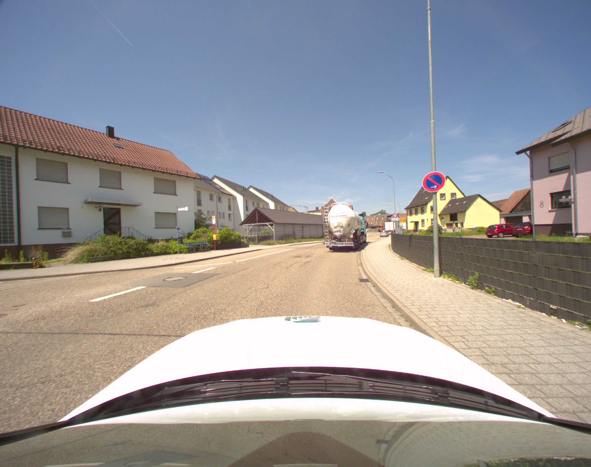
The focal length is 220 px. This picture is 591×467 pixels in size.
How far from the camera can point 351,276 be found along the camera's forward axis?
25.3 ft

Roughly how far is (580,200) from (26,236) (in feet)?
110

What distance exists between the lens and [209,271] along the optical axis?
925 centimetres

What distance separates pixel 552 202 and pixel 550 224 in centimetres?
177

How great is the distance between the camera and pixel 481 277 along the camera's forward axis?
505cm

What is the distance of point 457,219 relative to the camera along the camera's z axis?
44.1 meters

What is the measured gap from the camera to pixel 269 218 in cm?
2860

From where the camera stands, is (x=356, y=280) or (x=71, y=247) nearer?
(x=356, y=280)

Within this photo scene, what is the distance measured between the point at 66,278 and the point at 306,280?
874 cm

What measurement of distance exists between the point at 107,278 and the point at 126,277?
2.01ft

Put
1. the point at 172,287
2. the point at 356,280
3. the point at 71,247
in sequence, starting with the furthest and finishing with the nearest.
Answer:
1. the point at 71,247
2. the point at 356,280
3. the point at 172,287

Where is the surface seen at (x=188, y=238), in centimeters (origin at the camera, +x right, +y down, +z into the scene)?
(-984, 53, 1953)

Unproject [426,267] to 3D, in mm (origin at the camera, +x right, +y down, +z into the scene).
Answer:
(4665, 1284, 8144)

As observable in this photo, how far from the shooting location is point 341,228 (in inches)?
661

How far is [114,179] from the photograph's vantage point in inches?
617

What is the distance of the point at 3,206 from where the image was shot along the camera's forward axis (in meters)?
11.7

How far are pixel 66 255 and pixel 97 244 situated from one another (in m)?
2.52

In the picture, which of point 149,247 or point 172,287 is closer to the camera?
point 172,287

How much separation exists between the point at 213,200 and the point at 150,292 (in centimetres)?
3218

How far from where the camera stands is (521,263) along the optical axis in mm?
4004

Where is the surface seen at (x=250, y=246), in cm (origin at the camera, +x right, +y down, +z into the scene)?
(-518, 152, 2348)

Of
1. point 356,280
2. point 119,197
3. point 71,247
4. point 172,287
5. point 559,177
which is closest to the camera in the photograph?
point 172,287
